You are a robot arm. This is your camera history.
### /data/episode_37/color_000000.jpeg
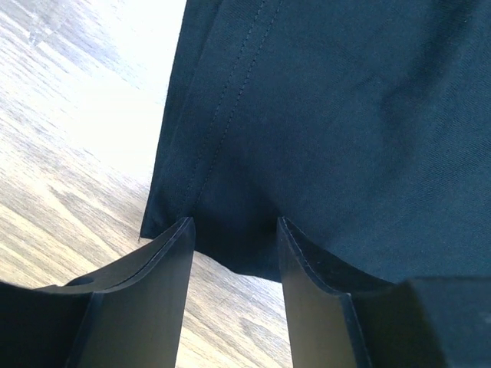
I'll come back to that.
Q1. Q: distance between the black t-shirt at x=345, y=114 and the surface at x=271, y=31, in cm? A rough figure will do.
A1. 5 centimeters

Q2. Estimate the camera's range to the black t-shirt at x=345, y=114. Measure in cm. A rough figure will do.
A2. 13 centimeters

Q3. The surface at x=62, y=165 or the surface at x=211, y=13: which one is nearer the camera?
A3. the surface at x=211, y=13

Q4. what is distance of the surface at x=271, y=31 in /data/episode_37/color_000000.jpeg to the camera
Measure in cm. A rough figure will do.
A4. 12 centimeters

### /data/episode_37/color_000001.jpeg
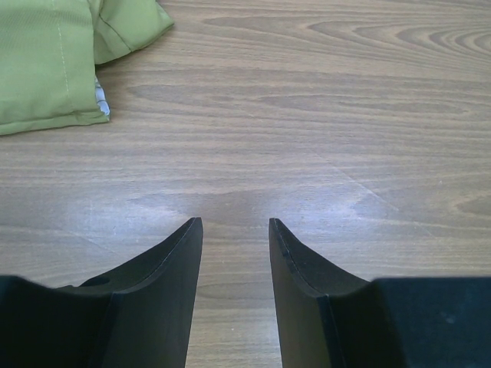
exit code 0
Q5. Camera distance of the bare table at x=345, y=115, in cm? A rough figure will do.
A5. 28 centimeters

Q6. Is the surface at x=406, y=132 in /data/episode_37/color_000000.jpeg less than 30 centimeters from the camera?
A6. yes

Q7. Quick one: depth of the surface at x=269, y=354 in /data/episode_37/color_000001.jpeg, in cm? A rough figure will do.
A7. 25 centimeters

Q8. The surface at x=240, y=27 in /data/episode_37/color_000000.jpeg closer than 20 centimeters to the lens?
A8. yes

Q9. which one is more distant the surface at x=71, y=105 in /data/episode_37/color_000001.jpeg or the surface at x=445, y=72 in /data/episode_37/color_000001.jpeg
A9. the surface at x=445, y=72 in /data/episode_37/color_000001.jpeg

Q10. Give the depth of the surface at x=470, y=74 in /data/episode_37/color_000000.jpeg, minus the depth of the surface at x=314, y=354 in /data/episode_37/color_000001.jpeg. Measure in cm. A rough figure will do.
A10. 7 centimeters

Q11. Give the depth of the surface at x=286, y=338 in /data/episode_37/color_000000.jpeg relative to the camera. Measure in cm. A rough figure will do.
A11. 18 centimeters

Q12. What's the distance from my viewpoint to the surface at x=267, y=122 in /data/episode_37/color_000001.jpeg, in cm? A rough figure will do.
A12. 27 centimeters

